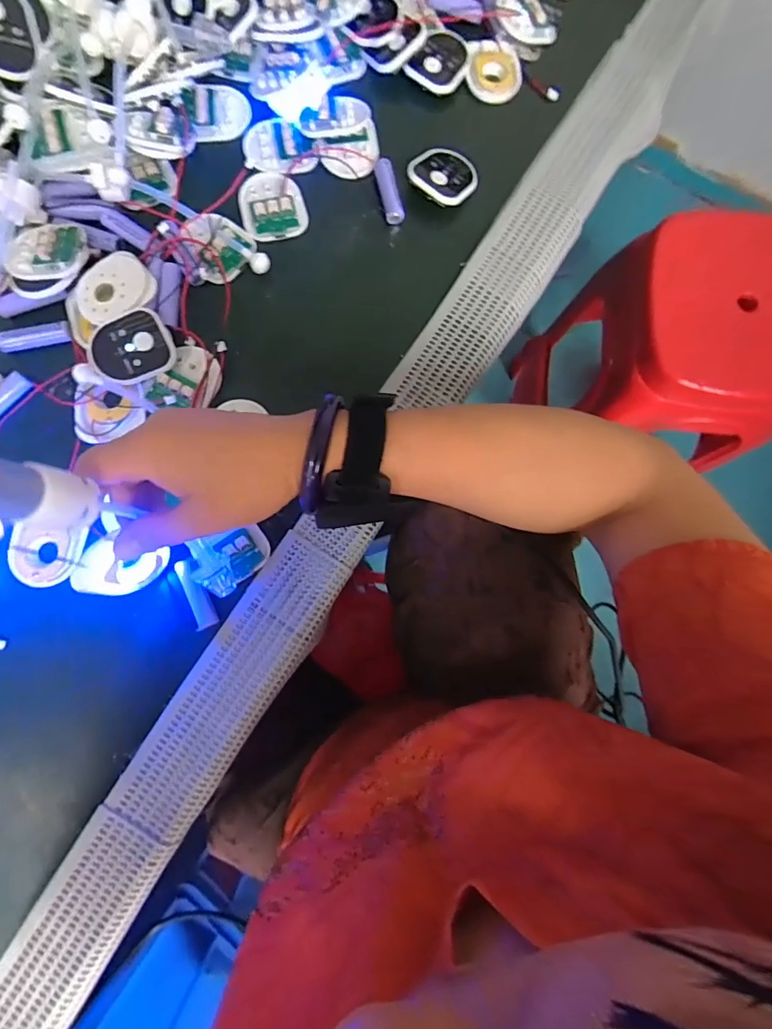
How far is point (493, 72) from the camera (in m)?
0.41
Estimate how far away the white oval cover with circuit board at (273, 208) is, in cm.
38.2
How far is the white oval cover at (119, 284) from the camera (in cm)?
35.3
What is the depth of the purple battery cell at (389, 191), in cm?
39.1
